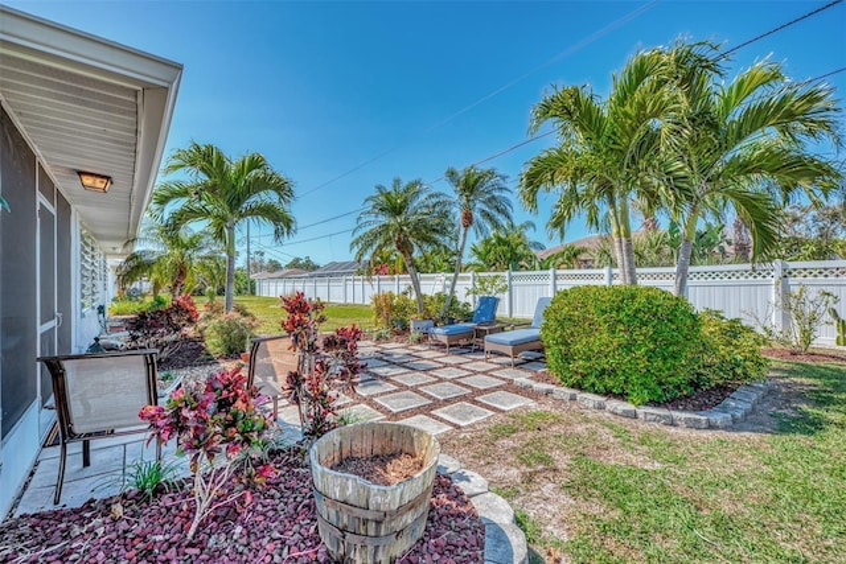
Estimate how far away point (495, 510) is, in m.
2.25
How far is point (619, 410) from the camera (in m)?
4.24
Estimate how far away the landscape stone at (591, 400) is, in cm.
453.9
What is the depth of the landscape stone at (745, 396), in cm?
448.8
